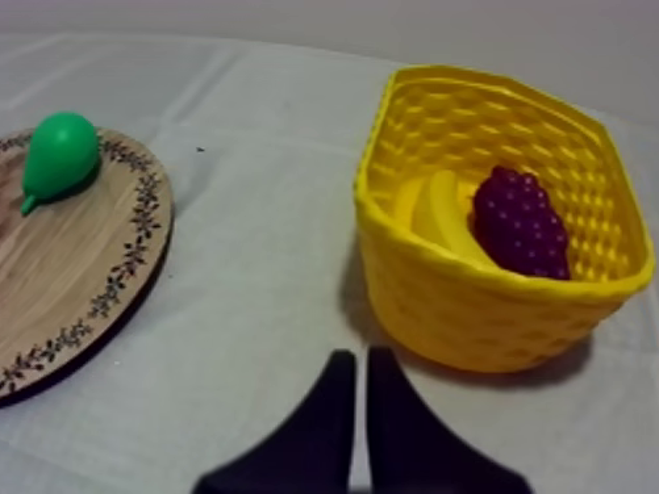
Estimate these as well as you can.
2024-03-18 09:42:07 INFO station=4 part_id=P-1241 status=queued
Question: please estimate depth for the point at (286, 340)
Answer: 31.8 centimetres

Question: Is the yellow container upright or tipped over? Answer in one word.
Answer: Upright

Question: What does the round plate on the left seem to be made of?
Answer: It seems to be made of wood.

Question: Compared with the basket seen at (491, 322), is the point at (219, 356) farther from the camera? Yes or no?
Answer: yes

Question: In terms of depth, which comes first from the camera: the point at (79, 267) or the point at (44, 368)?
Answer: the point at (44, 368)

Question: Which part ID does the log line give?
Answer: Part ID P-1241

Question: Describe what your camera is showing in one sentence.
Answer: A yellow basket holding purple grapes and a yellow banana-like fruit stands on a white cloth, with a green pear-shaped object on a round decorated plate to the left and dark gripper fingers at the bottom.

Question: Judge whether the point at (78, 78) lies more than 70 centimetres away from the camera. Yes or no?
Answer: no

